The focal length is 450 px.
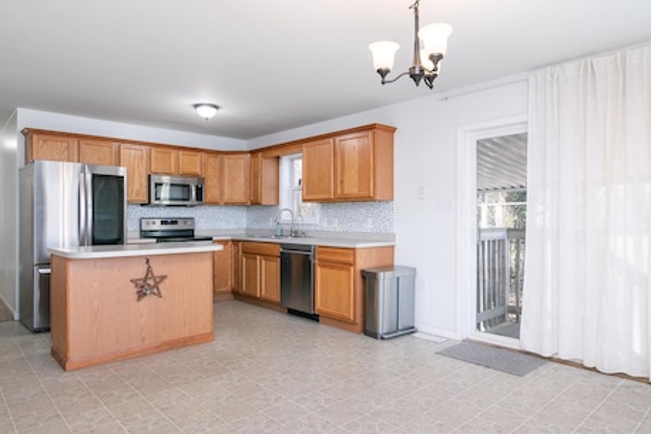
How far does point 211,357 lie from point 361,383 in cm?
132

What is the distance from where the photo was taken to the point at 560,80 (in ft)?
12.0

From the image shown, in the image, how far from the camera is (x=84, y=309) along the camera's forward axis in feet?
11.5

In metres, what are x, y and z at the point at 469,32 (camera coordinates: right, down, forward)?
(0.99, -1.27, 3.05)

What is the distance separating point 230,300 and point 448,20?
4805 mm

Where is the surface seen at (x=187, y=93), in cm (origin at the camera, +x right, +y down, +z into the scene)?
(-141, -126, 450)

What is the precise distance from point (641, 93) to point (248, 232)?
5511mm

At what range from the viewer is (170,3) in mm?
2618

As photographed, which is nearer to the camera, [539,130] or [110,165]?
[539,130]

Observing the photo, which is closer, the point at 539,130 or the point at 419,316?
the point at 539,130

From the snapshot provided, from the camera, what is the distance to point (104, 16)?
2780 mm

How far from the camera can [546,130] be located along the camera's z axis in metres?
3.73

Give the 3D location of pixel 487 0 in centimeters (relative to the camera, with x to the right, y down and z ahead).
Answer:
(95, -127, 260)

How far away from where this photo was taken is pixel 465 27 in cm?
298

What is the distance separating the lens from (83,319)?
11.5ft

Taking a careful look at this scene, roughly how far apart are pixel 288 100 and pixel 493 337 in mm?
3176

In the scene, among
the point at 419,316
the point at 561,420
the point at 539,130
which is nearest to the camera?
the point at 561,420

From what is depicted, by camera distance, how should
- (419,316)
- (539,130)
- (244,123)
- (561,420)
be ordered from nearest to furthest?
(561,420)
(539,130)
(419,316)
(244,123)

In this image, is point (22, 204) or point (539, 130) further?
point (22, 204)

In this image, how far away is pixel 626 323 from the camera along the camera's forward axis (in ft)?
10.9

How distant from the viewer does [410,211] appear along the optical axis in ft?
16.0

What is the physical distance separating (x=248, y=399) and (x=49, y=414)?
46.3 inches

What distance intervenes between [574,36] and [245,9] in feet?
7.48
